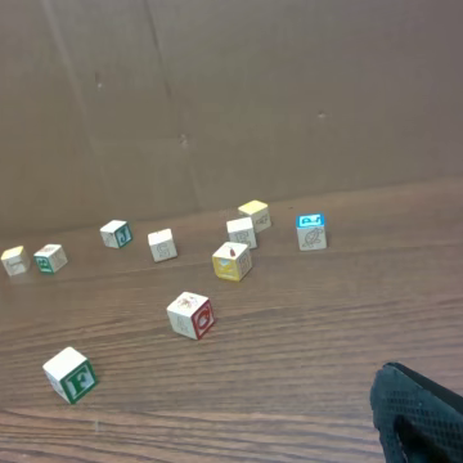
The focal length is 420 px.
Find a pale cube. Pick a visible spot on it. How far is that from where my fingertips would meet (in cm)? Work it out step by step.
Where the fingertips would meet: pixel (172, 383), depth ≈ 9.5 cm
Pale cube: pixel (70, 373), depth ≈ 34.8 cm
Forward = object depth - fingertip depth = 34.8 - 9.5 = 25.3 cm
Right of the fingertips ≈ -8.7 cm
Down from the fingertips ≈ 8.5 cm
Straight-line distance = sqrt(forward^2 + right^2 + down^2) = sqrt(25.3^2 + (-8.7)^2 + 8.5^2) = 28.1 cm
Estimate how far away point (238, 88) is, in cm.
54.7
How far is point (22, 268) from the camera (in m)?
0.610
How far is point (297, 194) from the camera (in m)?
0.600
